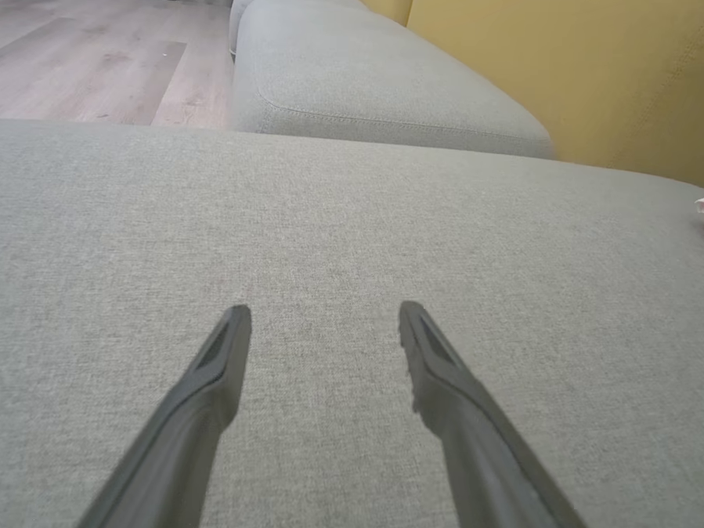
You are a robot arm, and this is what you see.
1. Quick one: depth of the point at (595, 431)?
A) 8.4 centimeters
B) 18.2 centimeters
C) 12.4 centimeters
B) 18.2 centimeters
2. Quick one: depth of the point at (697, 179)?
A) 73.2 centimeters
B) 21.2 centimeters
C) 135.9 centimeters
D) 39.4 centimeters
A) 73.2 centimeters
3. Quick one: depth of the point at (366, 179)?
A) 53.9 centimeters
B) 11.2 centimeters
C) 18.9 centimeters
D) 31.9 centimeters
D) 31.9 centimeters
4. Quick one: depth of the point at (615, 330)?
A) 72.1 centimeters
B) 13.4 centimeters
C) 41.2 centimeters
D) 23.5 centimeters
D) 23.5 centimeters
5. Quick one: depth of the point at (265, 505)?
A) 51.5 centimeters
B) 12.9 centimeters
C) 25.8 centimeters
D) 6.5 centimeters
B) 12.9 centimeters
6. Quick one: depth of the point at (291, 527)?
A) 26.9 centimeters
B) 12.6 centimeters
B) 12.6 centimeters
